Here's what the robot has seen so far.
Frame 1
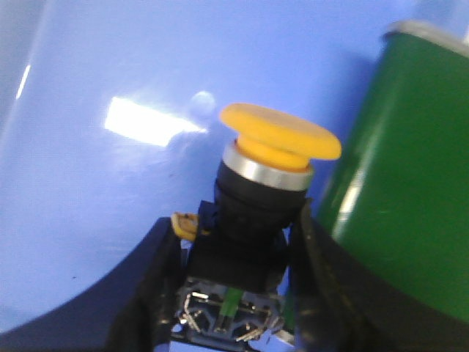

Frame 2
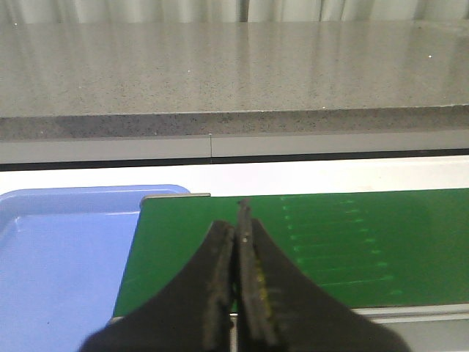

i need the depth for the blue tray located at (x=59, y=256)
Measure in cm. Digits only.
42.3
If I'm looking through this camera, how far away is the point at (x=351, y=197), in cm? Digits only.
40.7
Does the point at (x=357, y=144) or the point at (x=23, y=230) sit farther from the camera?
point at (x=357, y=144)
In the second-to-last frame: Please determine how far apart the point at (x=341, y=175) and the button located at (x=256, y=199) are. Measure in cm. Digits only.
8.5
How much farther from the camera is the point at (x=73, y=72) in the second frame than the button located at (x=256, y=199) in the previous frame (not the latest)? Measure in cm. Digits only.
58.5
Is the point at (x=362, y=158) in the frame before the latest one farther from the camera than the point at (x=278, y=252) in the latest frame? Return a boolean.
True
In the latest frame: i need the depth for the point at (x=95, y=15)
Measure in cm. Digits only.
104.2
